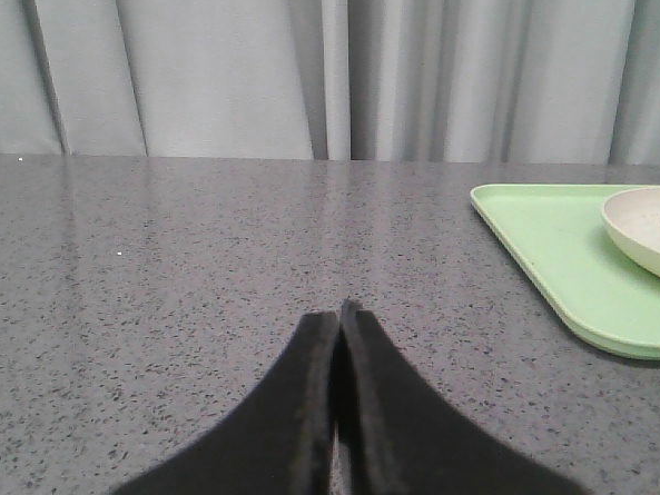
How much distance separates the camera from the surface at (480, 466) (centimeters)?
6.4 cm
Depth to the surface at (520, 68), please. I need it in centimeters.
62.6 cm
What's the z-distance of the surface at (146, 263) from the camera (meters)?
0.374 m
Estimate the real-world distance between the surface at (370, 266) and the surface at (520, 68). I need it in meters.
0.387 m
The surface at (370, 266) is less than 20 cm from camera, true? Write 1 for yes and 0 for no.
0
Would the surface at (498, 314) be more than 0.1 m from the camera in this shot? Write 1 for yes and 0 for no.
1
